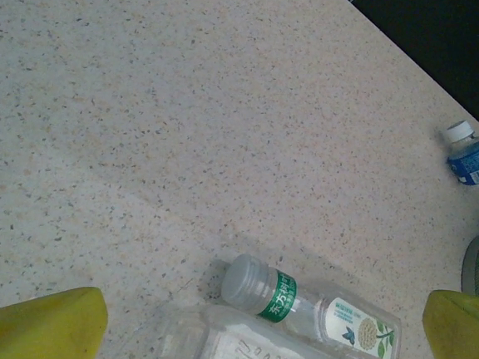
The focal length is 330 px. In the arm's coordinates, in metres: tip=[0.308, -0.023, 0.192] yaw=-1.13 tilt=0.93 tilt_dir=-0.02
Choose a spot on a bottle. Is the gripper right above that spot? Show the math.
Bottle: at (327, 316)
Going straight down, the gripper lands at: (139, 298)
Offset right in the picture: about 0.130 m
Offset up in the picture: about -0.012 m
Picture right, in the arm's axes = (cos(yaw), sin(yaw)) = (cos(-1.13), sin(-1.13)) = (0.427, -0.904)
Picture up, in the arm's axes = (-sin(yaw), cos(yaw)) = (0.904, 0.427)
Move = offset right * picture right + offset up * picture up = 0.130 * (0.427, -0.904) + (-0.012) * (0.904, 0.427) = (0.045, -0.123) m
Goal = tip + move = (0.308, -0.023) + (0.045, -0.123) = (0.353, -0.146) m
Distance to move = sqrt(0.045^2 + (-0.123)^2) = 0.131 m
Lined up (within 0.02 m)? 0.131 >= 0.02, so no
